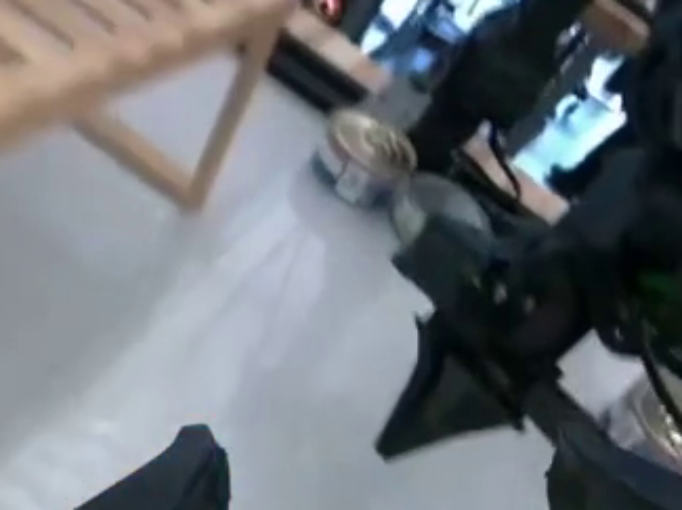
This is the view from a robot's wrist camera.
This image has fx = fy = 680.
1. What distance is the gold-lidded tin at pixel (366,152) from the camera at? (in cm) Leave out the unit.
58.8
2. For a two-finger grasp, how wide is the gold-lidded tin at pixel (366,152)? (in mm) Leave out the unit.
79
